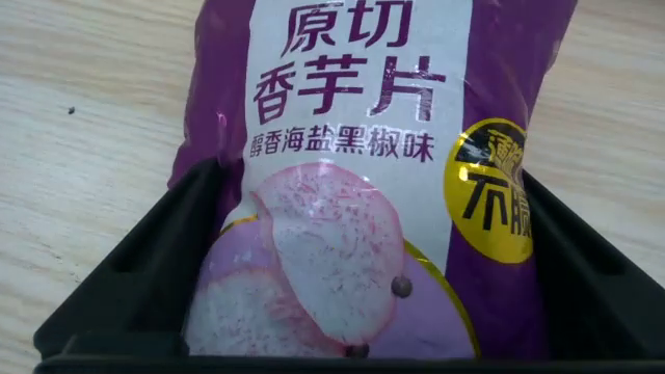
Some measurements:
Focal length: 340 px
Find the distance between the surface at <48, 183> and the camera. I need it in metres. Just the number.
0.150
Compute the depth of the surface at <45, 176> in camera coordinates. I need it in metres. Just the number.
0.151
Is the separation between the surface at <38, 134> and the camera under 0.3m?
yep
